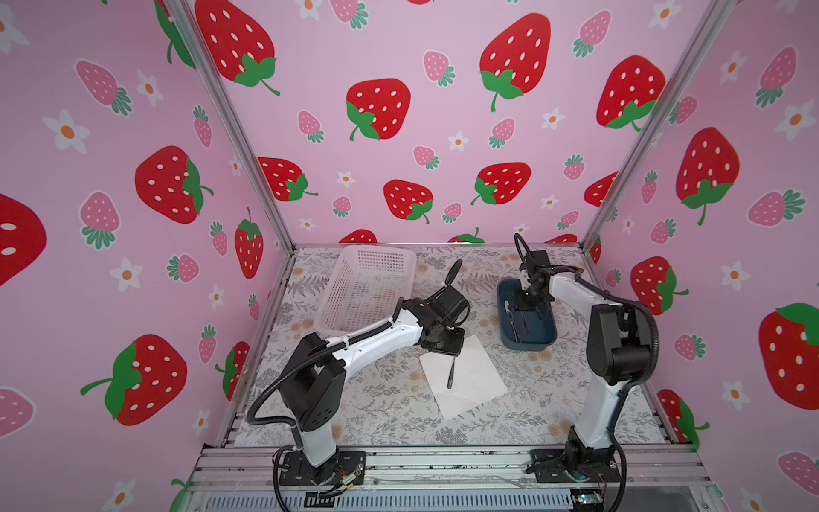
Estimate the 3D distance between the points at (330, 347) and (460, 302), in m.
0.31
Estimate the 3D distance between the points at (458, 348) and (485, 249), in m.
0.59
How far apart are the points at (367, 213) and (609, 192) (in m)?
0.87
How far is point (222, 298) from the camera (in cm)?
86.0
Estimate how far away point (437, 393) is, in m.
0.87
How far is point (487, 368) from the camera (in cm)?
92.1
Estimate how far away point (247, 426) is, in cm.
81.7
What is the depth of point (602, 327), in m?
0.54
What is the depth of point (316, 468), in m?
0.63
